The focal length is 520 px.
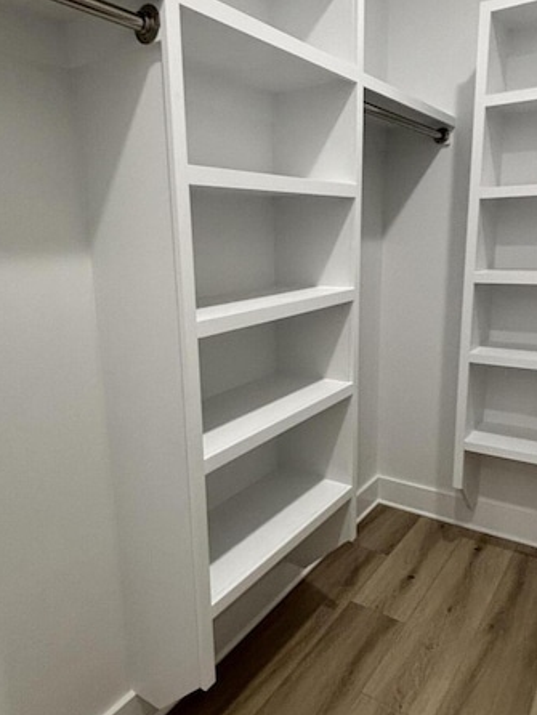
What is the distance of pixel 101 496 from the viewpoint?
1296 millimetres

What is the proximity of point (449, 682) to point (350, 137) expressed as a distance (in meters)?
1.70

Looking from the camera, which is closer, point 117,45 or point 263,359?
point 117,45

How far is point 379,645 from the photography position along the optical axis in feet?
5.85

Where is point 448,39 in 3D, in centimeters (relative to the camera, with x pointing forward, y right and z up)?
(224, 75, 134)

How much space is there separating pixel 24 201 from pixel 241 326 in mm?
527

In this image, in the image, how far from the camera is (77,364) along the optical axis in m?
1.21

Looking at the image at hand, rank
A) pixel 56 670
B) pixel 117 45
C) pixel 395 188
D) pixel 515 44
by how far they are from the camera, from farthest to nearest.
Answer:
pixel 395 188, pixel 515 44, pixel 56 670, pixel 117 45

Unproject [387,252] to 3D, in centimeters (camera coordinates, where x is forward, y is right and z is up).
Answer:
(254, 56, 50)

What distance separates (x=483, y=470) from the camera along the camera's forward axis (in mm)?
2437

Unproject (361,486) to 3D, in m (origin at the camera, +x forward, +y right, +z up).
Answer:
(2.59, 0.45, -0.64)

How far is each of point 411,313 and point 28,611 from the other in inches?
78.1

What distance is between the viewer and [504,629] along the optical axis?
1.85 metres

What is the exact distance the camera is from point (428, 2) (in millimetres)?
2260

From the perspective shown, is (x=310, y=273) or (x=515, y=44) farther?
(x=515, y=44)

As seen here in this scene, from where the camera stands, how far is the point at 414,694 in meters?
1.59

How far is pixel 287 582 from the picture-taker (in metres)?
2.02

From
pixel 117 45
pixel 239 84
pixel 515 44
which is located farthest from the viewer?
pixel 515 44

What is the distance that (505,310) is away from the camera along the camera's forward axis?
2269mm

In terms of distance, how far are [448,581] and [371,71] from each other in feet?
7.03

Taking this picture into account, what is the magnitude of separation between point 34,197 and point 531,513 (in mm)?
2314

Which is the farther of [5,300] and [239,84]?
[239,84]

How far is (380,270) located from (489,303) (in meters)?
0.52
